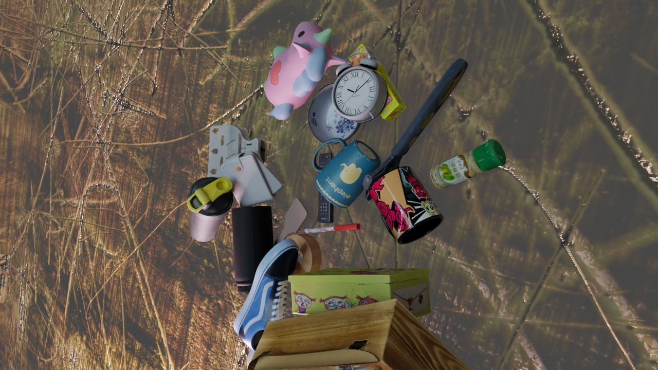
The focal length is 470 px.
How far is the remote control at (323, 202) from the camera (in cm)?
92.4
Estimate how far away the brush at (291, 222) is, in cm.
99.4
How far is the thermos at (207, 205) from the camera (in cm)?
106.9
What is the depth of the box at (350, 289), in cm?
80.2
